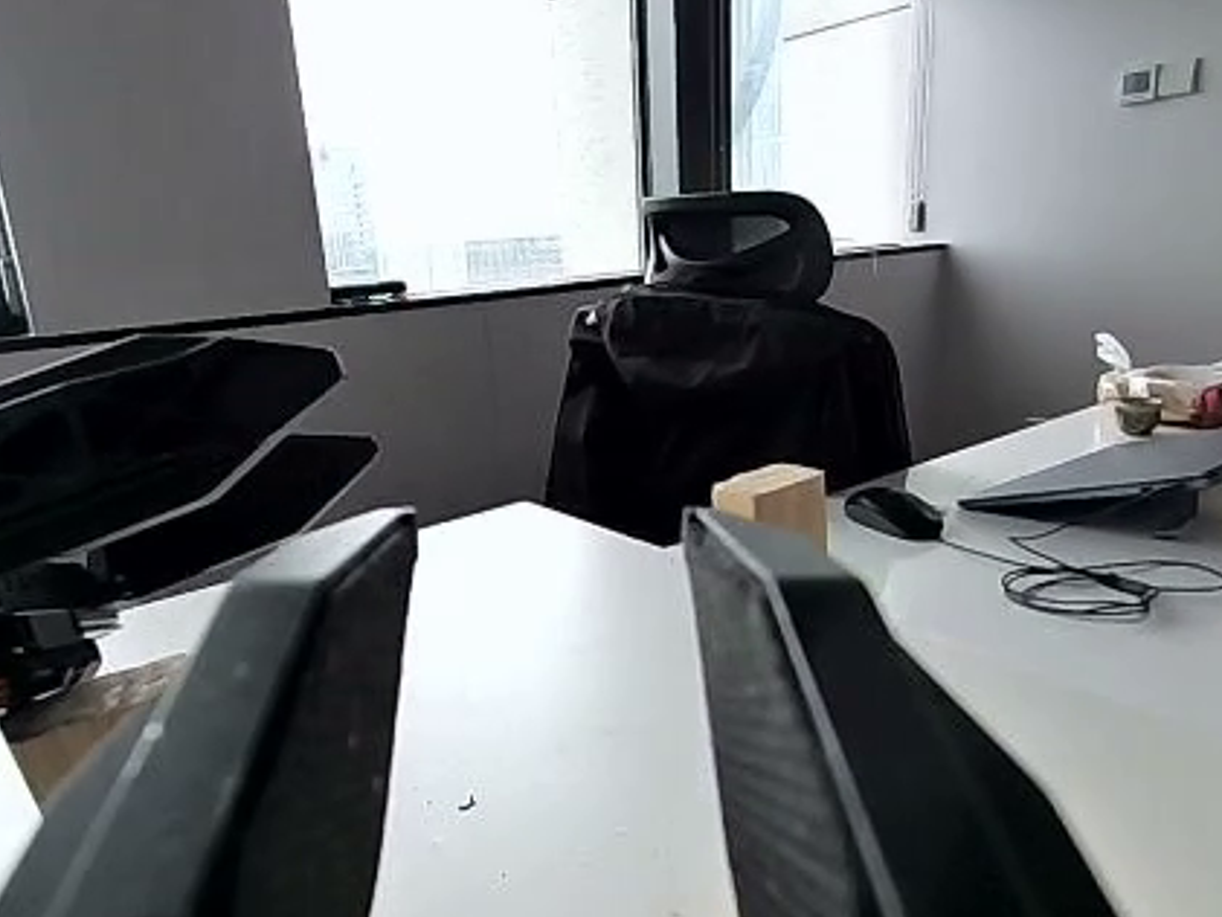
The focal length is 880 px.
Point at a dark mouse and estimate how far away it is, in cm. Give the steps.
Pixel: (883, 509)
Edges: (850, 497), (941, 527)
Size in pixels = √((941 − 850)² + (527 − 497)²) = 96 px
True size ≈ 9.0 cm
Distance from the camera = focal length × true size / size in pixels = 880 × 9.0 / 96 = 82.5 cm
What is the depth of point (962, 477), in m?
0.888
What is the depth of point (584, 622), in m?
0.663
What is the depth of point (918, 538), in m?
0.755
